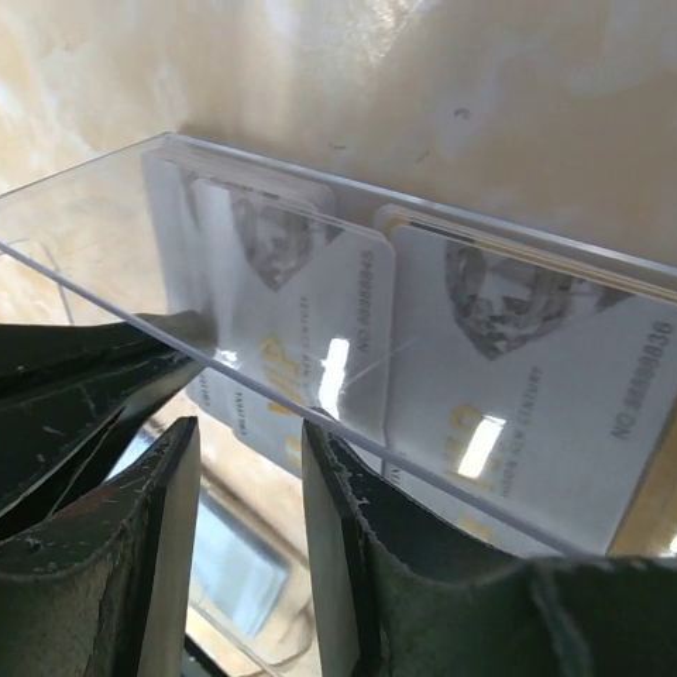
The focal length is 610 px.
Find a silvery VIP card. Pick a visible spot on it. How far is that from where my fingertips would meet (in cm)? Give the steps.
Where the fingertips would meet: at (250, 427), depth ≈ 14.9 cm
Silvery VIP card: at (542, 358), depth ≈ 10.9 cm
Forward = object depth − fingertip depth = 10.9 − 14.9 = -4.0 cm
Right of the fingertips ≈ 5.3 cm
Down from the fingertips ≈ -1.8 cm
Straight-line distance = √(forward² + right² + down²) = √((-4.0)² + 5.3² + (-1.8)²) = 6.9 cm
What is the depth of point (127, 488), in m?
0.096
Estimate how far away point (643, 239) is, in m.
0.098
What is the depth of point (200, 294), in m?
0.162
